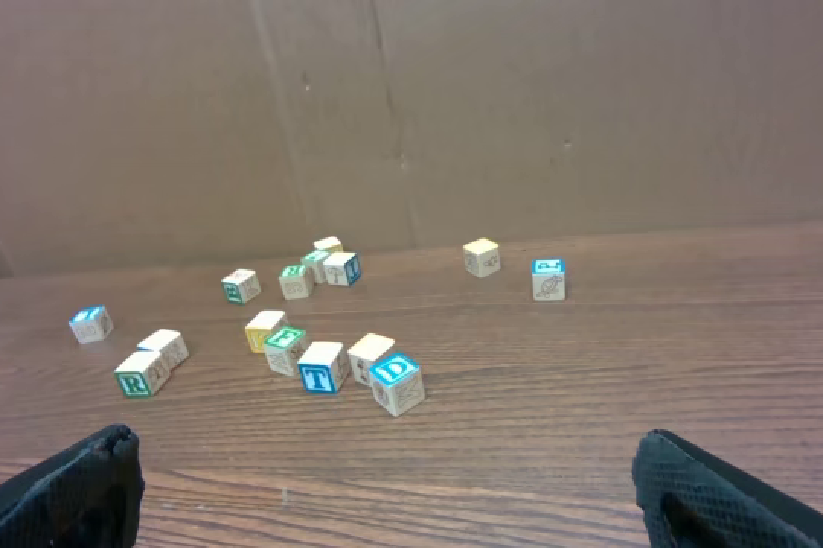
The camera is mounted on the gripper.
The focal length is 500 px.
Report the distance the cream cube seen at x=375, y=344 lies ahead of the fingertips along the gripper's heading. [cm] 27.5 cm.
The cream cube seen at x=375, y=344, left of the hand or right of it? From what I can see, left.
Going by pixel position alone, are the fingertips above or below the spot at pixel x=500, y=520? The fingertips appear above the spot at pixel x=500, y=520 in the frame.
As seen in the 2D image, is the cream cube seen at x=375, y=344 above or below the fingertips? The cream cube seen at x=375, y=344 appears above the fingertips in the 2D image.
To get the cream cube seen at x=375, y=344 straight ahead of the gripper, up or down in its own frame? The gripper should go down.
